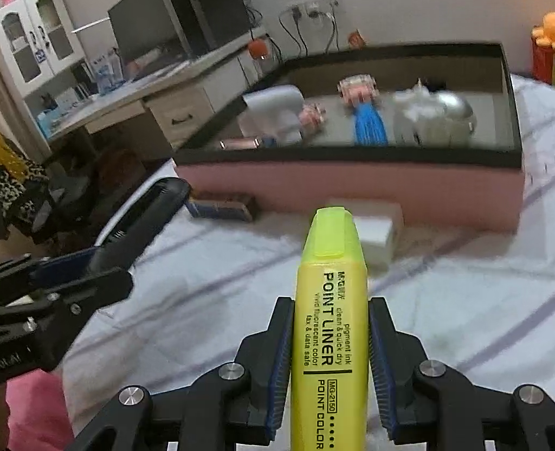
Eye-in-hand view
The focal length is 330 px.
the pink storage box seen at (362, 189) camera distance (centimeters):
21
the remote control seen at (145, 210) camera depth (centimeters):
20
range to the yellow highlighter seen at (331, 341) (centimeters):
10
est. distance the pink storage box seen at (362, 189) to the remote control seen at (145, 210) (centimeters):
14
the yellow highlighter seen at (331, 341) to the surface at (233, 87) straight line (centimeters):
123
